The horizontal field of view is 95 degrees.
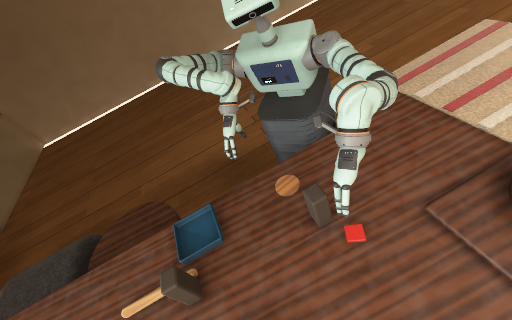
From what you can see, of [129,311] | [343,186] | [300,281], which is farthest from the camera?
[129,311]

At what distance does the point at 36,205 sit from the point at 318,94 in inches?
139.69

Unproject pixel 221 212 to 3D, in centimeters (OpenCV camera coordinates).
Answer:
(-12.9, 19.6, 87.8)

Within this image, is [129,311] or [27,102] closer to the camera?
[129,311]

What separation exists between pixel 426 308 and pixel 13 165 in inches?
186.53

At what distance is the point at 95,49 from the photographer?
140.75 inches

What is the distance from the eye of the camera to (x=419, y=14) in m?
2.819

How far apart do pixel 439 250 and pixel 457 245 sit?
43 mm

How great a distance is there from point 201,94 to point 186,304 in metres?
3.038

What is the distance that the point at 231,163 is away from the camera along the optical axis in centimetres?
220.1

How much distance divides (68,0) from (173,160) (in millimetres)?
2764

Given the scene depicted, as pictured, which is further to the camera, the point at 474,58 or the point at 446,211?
the point at 474,58

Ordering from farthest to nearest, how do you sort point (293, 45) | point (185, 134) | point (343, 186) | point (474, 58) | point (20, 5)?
point (20, 5), point (185, 134), point (474, 58), point (293, 45), point (343, 186)

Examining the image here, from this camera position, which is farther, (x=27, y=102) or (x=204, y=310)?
(x=27, y=102)

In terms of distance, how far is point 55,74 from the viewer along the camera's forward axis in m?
3.570

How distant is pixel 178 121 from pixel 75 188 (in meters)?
1.451

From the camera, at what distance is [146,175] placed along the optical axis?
8.269 feet

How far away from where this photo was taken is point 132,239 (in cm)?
104.4

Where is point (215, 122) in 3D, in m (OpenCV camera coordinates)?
(-0.474, -0.439, 2.752)

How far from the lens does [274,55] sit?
3.068ft

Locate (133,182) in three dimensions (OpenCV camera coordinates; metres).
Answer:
(-1.309, 0.240, 2.515)

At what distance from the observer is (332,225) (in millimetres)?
708

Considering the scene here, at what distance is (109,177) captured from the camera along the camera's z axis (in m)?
2.734
